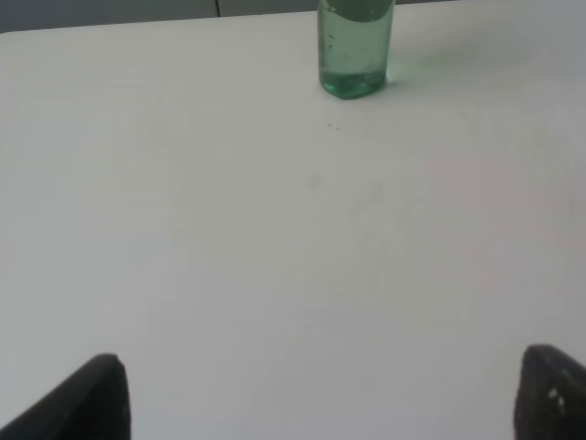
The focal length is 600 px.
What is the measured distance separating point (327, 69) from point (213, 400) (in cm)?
28.3

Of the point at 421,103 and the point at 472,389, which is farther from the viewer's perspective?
the point at 421,103

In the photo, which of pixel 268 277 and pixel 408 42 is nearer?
pixel 268 277

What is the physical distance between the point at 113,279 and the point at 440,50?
34.5 cm

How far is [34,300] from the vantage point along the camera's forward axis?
0.38m

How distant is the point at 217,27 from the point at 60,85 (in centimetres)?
15.3

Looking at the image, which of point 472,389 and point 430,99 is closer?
point 472,389

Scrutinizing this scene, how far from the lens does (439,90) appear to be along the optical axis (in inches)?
19.86

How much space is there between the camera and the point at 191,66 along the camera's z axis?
1.748 ft

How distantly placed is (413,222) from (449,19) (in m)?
0.26

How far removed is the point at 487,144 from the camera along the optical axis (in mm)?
461

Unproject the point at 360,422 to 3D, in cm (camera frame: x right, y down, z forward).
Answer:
(3.6, 10.8, 32.6)

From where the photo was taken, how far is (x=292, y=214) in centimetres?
42.0

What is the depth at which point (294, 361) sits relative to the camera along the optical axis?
13.72 inches

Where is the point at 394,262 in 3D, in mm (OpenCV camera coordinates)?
(66, 27, 392)

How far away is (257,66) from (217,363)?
28.4 cm

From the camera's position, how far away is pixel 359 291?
0.38 m

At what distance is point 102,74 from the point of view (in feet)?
1.73

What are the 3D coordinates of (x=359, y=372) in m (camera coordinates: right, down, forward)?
(0.038, 0.086, 0.343)

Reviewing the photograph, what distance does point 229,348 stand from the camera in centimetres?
35.4

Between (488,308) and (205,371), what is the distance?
0.17 meters
